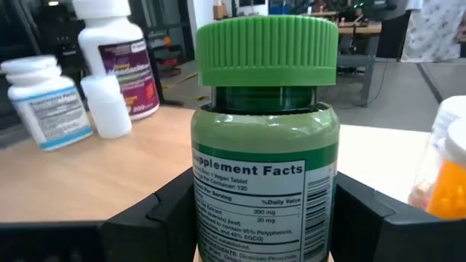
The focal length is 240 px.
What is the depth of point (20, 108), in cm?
20.6
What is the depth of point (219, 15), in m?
3.171
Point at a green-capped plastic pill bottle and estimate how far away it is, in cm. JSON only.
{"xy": [264, 131], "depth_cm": 6.0}
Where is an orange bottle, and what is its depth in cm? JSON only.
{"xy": [447, 203], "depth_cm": 9.2}
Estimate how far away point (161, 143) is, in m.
0.224
